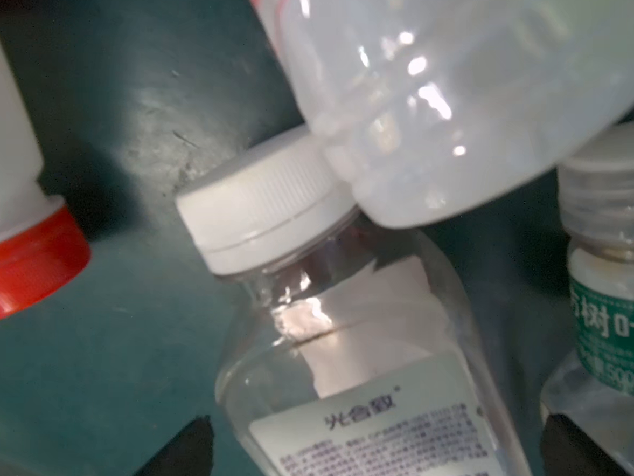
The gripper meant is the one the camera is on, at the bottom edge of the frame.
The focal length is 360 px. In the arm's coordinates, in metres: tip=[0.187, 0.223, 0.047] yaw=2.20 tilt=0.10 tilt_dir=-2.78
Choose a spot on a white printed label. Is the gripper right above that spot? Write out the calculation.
White printed label: pixel (384, 458)
Where the gripper would land: (367, 437)
Offset right in the picture ≈ 0.004 m
Offset up in the picture ≈ -0.001 m
Picture right, in the arm's axes = (cos(yaw), sin(yaw)) = (cos(2.20), sin(2.20)) = (-0.589, 0.808)
Picture up, in the arm's axes = (-sin(yaw), cos(yaw)) = (-0.808, -0.589)
Move = offset right * picture right + offset up * picture up = 0.004 * (-0.589, 0.808) + (-0.001) * (-0.808, -0.589) = (-0.002, 0.004) m
New position = tip + move = (0.187, 0.223) + (-0.002, 0.004) = (0.185, 0.227) m
Distance to move = sqrt((-0.002)^2 + 0.004^2) = 0.004 m
Lined up (within 0.02 m)? 0.004 < 0.02, so yes
